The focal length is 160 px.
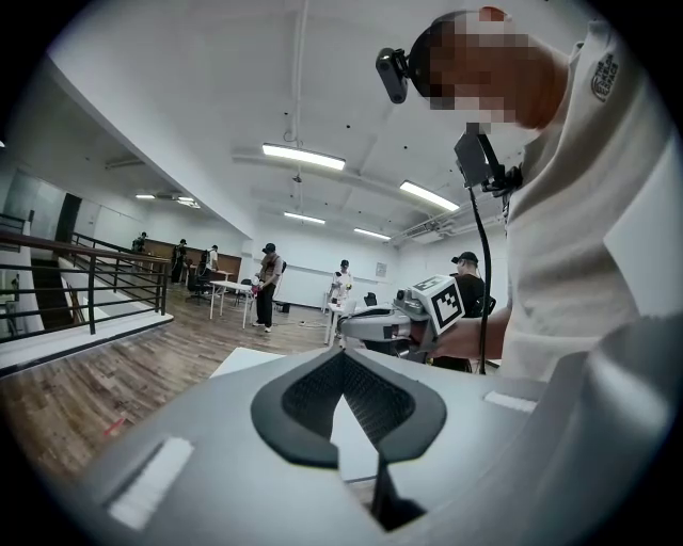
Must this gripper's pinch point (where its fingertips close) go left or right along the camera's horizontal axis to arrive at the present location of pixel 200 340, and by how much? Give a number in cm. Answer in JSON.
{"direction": "left", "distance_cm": 198.6}

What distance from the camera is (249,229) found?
15.566 ft

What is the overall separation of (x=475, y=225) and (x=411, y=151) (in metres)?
1.932

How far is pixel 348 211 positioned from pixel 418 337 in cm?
507.2

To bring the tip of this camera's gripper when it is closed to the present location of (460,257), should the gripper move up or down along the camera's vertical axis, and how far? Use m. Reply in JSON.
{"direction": "up", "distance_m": 0.173}

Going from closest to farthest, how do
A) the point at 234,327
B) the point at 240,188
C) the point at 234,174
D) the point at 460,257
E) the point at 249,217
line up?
the point at 460,257
the point at 234,327
the point at 234,174
the point at 240,188
the point at 249,217

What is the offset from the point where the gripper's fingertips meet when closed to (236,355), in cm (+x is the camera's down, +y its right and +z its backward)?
(35.2, -49.6, -51.3)

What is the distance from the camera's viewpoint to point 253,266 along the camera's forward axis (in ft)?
17.307

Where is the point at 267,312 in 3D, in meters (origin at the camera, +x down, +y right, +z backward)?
(0.840, -1.407, -2.875)

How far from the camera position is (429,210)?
3.658 meters

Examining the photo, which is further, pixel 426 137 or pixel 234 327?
pixel 234 327

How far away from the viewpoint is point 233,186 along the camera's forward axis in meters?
3.287

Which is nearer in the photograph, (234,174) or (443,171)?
(443,171)

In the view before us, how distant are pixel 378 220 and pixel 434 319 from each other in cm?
529.0

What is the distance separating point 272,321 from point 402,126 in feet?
14.915

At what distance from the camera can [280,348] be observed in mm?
2290

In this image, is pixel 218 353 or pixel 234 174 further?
pixel 234 174

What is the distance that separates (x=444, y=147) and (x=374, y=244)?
162.51 inches

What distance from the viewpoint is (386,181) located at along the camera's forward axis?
3.335m

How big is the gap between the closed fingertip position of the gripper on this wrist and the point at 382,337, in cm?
13.0

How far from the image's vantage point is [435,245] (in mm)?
4452

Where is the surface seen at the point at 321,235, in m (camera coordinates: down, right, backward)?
(-1.231, -0.683, -5.683)

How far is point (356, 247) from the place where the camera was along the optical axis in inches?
232.07

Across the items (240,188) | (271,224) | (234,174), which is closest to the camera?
(234,174)

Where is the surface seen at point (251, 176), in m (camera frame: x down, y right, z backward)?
(-2.423, -2.327, -3.541)

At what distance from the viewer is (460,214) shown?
3.472 metres

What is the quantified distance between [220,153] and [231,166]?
610mm
